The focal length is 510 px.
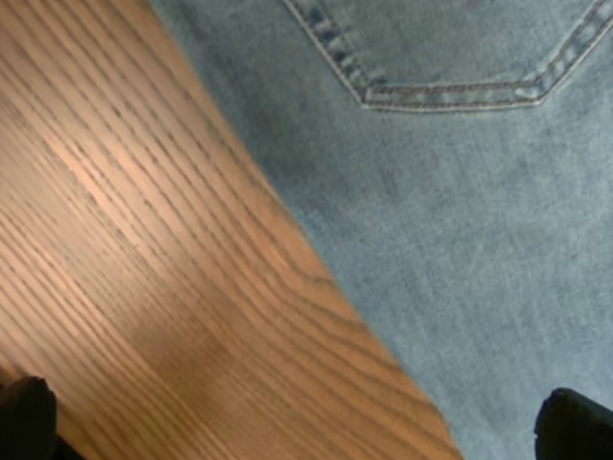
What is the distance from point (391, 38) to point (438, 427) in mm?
205

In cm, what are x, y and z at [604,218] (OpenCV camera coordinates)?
(12.8, -0.5, 22.1)

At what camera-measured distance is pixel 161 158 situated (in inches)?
8.56

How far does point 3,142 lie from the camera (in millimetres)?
217

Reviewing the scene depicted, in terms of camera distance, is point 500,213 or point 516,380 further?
point 516,380

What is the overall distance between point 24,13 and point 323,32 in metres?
0.115

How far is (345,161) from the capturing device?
21.4cm

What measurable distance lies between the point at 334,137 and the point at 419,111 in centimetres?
3.5

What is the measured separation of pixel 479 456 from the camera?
0.290 m

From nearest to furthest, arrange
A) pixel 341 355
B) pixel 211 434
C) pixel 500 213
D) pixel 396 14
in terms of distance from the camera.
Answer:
pixel 396 14, pixel 500 213, pixel 341 355, pixel 211 434

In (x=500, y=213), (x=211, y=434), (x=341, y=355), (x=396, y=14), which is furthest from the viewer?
(x=211, y=434)

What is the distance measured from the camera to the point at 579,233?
225mm

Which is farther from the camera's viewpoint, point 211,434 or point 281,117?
point 211,434

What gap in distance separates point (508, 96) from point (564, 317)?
113mm

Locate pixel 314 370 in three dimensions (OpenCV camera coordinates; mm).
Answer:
(4, 73, 267)

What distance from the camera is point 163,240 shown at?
0.772 feet

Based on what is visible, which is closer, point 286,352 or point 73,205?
point 73,205

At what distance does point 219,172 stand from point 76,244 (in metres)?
0.080

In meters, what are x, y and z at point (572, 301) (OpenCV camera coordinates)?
(0.125, 0.034, 0.241)

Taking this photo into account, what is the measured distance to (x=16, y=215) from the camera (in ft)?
0.763

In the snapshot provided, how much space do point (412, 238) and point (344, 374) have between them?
0.278ft

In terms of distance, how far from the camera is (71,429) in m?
0.294

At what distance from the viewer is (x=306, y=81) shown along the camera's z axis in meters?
0.200
